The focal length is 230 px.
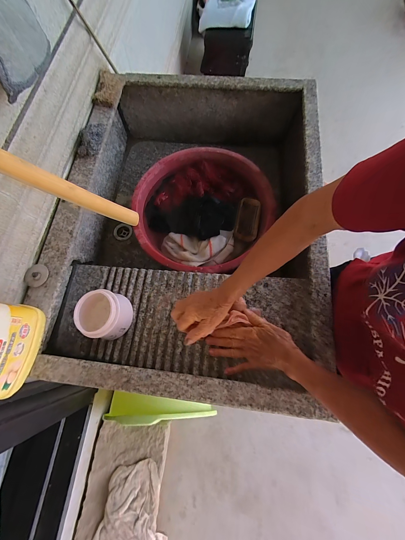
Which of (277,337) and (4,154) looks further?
(277,337)

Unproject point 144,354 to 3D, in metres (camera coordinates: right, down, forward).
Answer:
(-0.124, 0.176, 0.489)

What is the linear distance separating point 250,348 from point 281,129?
2.255ft

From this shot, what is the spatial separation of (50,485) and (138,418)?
0.411 meters

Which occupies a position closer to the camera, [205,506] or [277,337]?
[277,337]

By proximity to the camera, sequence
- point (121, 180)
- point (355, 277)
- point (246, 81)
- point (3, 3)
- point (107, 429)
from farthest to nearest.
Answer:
point (107, 429) > point (121, 180) > point (246, 81) > point (355, 277) > point (3, 3)

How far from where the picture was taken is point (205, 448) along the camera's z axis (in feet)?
3.432

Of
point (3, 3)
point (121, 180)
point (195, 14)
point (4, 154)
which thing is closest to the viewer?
point (4, 154)

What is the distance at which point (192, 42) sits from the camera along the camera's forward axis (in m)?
1.590

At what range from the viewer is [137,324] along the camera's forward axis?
511 mm

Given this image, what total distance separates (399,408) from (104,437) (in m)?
1.031

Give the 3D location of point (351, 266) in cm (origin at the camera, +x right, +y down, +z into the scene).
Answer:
(28.8, -0.9, 46.3)

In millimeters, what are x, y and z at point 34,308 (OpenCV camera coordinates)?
(-299, 67, 399)

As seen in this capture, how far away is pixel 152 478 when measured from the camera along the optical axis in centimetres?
89.8

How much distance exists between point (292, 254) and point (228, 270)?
196mm

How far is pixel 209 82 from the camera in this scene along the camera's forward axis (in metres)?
0.610

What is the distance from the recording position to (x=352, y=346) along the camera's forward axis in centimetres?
40.3

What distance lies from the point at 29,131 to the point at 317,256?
1.955 feet

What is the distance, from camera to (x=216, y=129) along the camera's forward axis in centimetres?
75.5

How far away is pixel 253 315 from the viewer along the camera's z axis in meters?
0.455

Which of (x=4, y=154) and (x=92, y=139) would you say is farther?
(x=92, y=139)

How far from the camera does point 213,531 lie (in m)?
0.971

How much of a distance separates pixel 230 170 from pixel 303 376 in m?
0.538
